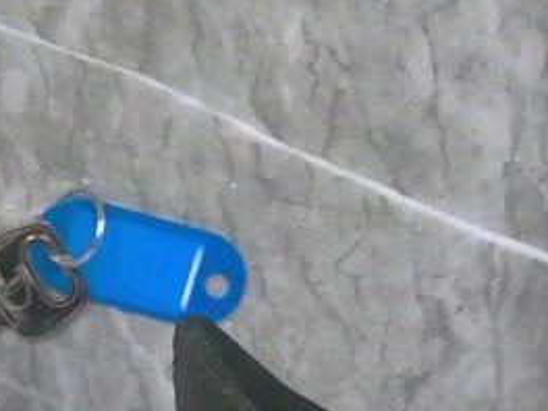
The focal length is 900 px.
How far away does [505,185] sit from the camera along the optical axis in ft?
0.72

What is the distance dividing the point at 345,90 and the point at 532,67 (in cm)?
4.2

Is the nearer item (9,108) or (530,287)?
(9,108)

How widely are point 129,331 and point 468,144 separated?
87mm

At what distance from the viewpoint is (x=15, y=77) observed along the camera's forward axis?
19.4cm

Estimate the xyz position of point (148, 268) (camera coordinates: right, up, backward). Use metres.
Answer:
(-0.028, -0.014, -0.200)

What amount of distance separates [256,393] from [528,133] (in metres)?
0.13

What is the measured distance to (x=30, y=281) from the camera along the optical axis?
0.20 m

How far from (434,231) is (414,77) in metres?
0.04

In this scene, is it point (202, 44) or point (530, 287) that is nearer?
point (202, 44)

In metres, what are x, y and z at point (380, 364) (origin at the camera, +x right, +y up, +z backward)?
(0.023, -0.036, -0.217)

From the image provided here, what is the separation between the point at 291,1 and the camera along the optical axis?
0.677 ft

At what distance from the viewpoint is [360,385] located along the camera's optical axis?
0.709 ft

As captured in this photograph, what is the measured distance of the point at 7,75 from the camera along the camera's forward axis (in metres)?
0.19

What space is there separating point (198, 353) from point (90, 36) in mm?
99

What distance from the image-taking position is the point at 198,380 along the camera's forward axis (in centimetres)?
11.8

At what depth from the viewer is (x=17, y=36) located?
19.3 centimetres

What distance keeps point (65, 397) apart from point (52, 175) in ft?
0.17

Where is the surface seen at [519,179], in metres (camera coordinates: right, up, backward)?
(0.053, 0.006, -0.220)

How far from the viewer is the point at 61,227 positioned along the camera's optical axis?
19.6 centimetres
